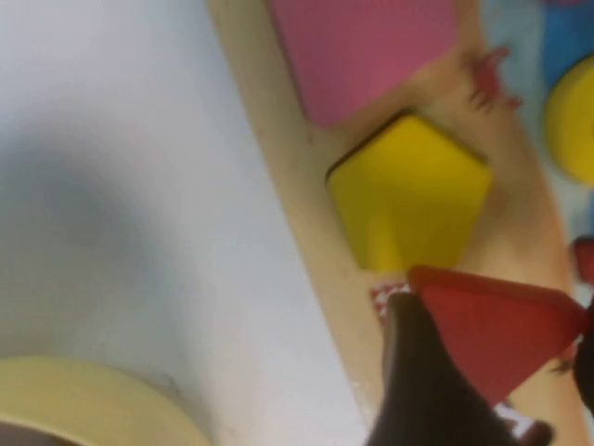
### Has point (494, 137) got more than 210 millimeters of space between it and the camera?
no

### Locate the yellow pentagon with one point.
(408, 190)

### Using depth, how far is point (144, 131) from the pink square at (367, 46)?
62 millimeters

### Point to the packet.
I don't see the packet anywhere in the frame.

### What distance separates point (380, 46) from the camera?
130 millimeters

